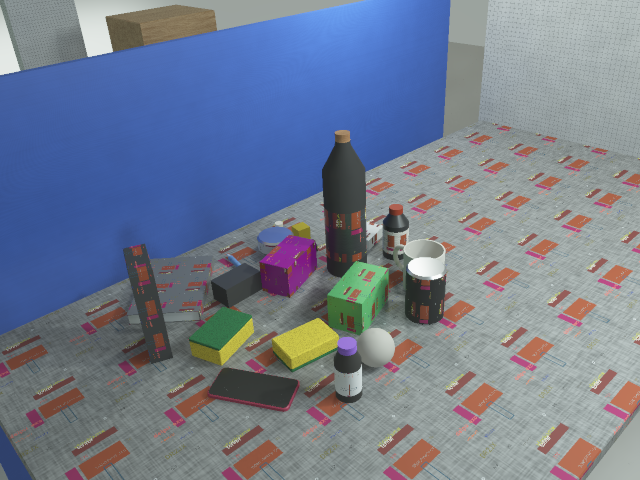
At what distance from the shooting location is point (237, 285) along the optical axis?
1.181 meters

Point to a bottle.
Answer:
[344,206]

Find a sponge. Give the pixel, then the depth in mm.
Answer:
(221, 335), 1046 mm

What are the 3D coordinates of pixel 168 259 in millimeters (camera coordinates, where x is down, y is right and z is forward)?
(44, -340, 1316)

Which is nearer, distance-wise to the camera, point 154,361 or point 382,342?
point 382,342

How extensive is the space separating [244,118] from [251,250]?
16.27 inches

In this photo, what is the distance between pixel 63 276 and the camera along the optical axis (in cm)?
138.4

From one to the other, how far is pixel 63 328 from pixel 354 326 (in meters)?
0.574

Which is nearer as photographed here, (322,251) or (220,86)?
(322,251)

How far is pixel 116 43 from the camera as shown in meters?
2.631

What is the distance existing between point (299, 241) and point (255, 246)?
174 millimetres

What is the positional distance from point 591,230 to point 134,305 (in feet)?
3.412

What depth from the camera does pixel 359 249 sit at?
1231mm

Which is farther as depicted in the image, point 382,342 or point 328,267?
point 328,267

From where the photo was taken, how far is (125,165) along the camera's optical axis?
1396mm

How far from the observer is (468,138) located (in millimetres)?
1931

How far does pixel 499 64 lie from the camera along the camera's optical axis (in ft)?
6.382

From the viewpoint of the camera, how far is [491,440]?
86.6 cm

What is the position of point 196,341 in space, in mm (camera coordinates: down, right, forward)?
(179, -218, 1036)
